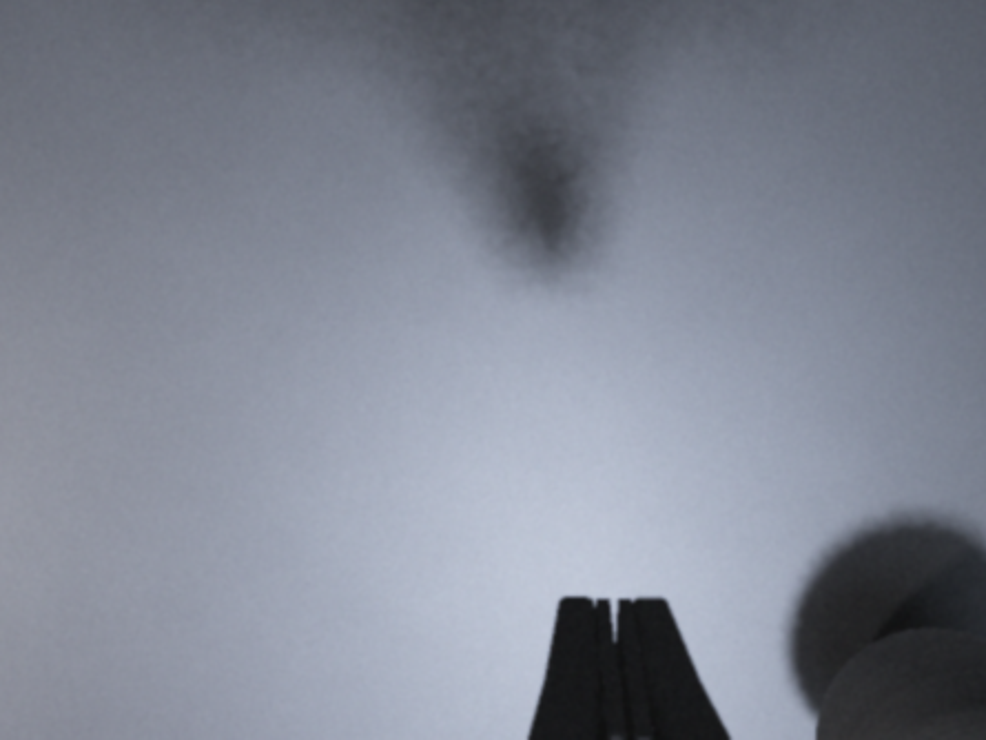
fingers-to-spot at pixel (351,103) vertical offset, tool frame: Up by 7.8 centimeters
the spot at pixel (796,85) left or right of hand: Right
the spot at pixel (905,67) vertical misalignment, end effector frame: Up by 8.5 centimeters
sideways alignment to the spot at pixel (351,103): Left by 5.2 centimeters
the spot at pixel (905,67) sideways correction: Right by 6.8 centimeters
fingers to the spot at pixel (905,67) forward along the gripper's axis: 8.8 centimeters
